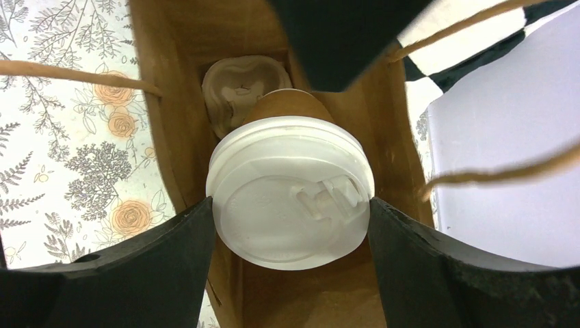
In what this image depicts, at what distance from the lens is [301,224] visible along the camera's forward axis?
0.479ft

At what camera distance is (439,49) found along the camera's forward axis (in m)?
0.473

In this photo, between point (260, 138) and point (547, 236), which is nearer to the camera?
point (260, 138)

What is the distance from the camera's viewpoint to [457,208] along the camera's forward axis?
650mm

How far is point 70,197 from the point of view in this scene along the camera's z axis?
0.305 meters

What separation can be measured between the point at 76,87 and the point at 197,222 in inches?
11.48

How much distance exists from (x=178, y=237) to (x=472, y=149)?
2.142 ft

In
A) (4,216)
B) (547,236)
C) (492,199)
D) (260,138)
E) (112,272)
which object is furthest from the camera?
(492,199)

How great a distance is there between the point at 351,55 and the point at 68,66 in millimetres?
351

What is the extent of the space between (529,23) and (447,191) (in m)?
0.350

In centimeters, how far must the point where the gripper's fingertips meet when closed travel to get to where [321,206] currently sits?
1.7

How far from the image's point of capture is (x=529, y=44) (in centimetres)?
50.0

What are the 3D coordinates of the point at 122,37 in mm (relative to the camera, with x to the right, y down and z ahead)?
(-196, -149, 335)

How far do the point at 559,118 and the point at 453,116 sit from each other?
0.173 metres

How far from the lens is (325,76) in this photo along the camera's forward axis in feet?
0.267

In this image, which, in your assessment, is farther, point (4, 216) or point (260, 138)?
point (4, 216)

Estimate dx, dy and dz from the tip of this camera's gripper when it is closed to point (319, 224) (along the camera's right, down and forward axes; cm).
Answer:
(1.4, 1.0, -0.4)

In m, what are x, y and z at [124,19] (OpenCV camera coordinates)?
(-0.194, -0.171, 0.338)

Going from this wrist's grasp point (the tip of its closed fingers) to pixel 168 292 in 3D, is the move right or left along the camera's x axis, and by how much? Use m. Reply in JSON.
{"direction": "left", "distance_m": 0.038}

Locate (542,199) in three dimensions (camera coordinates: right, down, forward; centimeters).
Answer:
(44.7, 5.8, 52.4)

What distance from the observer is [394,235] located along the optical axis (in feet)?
0.343

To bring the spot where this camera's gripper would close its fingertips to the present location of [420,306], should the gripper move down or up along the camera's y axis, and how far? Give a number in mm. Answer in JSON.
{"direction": "down", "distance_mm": 22}

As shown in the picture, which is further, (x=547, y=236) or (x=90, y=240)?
(x=547, y=236)

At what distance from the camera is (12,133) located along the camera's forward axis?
0.282 meters

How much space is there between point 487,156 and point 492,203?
0.098 m

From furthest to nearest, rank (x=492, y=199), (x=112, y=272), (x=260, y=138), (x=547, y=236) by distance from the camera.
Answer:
(x=492, y=199) > (x=547, y=236) > (x=260, y=138) > (x=112, y=272)

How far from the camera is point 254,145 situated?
12.8 centimetres
